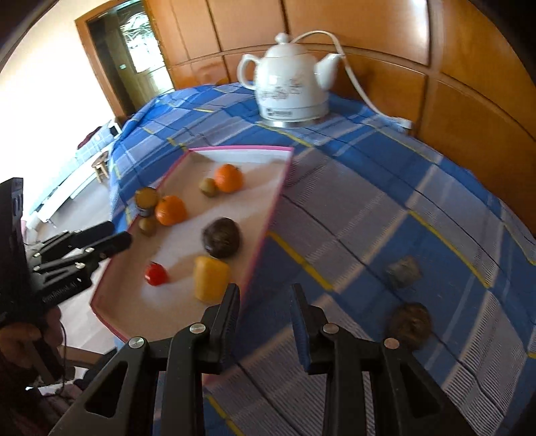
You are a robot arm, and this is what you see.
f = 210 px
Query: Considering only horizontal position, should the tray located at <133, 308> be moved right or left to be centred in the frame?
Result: Right
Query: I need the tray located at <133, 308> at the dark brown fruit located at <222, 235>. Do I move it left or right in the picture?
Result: Right
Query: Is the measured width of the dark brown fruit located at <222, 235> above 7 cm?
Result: Nope
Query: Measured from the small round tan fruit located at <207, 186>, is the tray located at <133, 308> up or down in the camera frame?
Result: Down
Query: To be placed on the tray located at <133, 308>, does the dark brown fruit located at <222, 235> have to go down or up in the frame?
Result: Down
